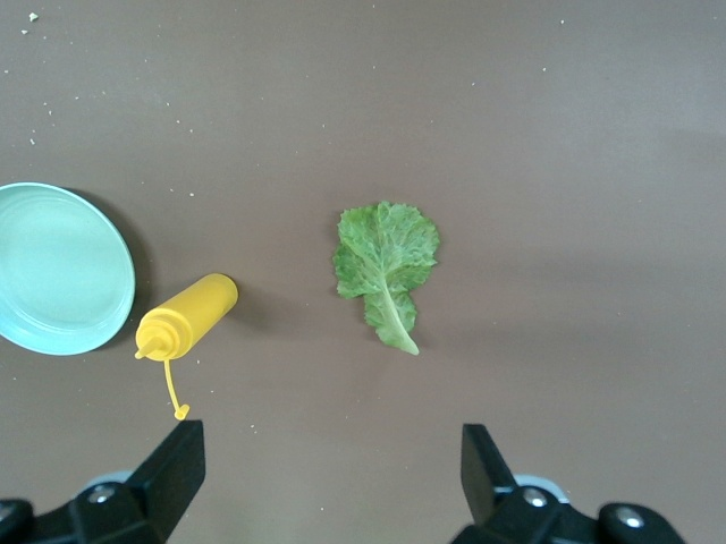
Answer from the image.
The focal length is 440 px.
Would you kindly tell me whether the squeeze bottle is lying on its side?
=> Yes, it is.
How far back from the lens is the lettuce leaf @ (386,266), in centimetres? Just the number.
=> 47.7
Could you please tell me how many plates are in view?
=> There is one plate in view.
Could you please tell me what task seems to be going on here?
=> The gripper seems to be getting ready to pick up an item from the table.
